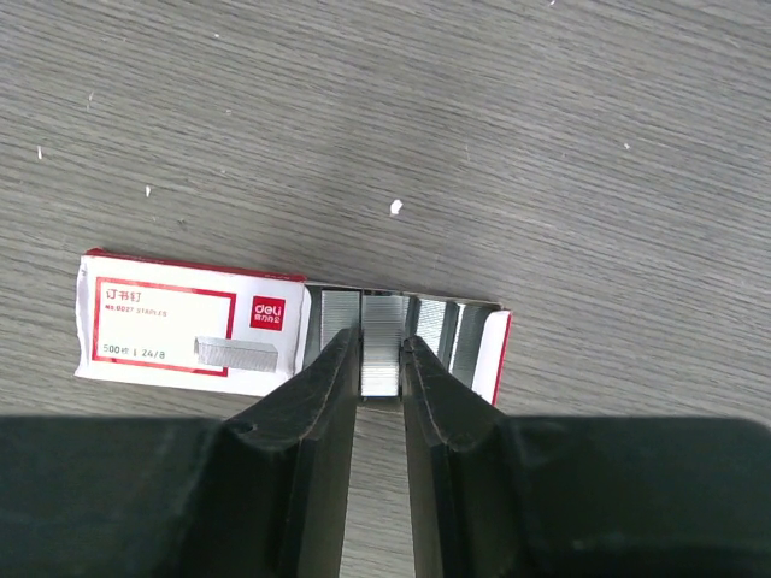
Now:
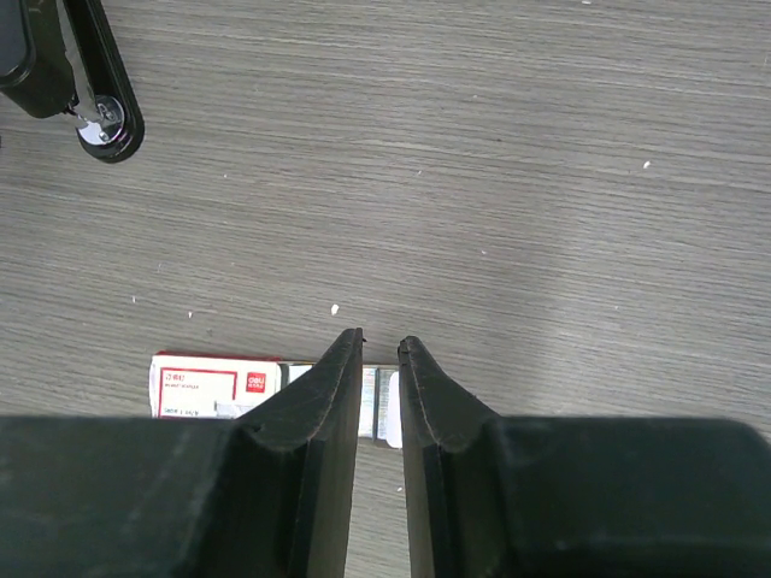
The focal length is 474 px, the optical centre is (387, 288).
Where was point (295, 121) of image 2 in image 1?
out of view
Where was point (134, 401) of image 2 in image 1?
[44, 327]
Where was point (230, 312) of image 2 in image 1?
[221, 194]
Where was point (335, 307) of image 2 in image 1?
[397, 204]
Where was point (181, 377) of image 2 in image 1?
[135, 296]
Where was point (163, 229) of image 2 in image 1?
[96, 31]
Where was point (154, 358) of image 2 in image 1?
[85, 260]
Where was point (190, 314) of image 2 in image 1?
[149, 191]
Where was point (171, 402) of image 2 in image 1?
[117, 336]
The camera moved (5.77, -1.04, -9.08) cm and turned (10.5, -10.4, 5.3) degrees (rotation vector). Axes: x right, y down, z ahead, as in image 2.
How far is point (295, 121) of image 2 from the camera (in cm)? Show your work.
Same point in image 1: out of view, so can't triangulate
Estimated depth ≈ 25.6 cm
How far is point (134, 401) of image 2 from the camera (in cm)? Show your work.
Same point in image 1: (44, 327)
Lens distortion: small
Without the rotation = (44, 327) rotated by (-10.5, 10.4, -5.3) degrees = (160, 434)
Parallax in y = 434 - 401 = 33 px
Pixels from centre = 434 - 288 = 146 px
Depth = (focal length · move down - pixels from centre · move ahead) / parallax = (474 · (-1.04) - 146 · (-9.08)) / 33 = (-492.96 - (-1325.68)) / 33 = 832.72 / 33 = 25.2 cm
